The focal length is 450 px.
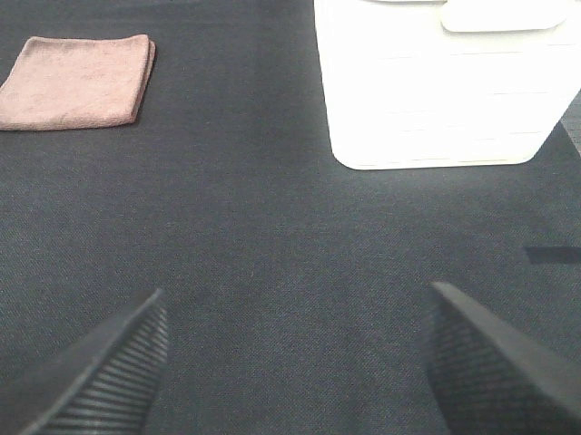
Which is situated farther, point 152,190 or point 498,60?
point 152,190

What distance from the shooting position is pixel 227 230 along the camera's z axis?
0.43 m

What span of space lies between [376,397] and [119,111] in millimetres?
404

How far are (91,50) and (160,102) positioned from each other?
143 mm

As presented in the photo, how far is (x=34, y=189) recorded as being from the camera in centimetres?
45.8

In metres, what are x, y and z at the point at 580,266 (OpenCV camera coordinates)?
(0.257, 0.058, 0.406)

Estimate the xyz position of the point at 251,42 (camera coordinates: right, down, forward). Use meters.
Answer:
(-0.054, -0.219, 0.624)

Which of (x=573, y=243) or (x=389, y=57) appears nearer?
(x=389, y=57)

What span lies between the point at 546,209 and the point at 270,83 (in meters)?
0.34

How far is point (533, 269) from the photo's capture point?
40.4cm

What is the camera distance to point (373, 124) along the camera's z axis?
414 mm

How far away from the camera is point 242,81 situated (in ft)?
1.87

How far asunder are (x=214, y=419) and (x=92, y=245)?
0.638ft

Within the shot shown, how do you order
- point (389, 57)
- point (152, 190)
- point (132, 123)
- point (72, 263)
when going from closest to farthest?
point (389, 57) < point (72, 263) < point (152, 190) < point (132, 123)

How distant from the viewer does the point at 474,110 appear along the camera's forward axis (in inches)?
15.79

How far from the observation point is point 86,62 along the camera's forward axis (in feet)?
1.91

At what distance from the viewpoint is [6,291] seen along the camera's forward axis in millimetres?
388

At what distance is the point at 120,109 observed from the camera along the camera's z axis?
526 mm

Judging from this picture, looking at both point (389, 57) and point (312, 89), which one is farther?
point (312, 89)

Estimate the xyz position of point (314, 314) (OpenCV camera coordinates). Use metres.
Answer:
(0.020, 0.094, 0.376)

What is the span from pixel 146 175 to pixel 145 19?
0.998 ft

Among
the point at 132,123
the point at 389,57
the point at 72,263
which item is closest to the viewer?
the point at 389,57

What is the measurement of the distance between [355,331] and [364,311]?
2.0cm
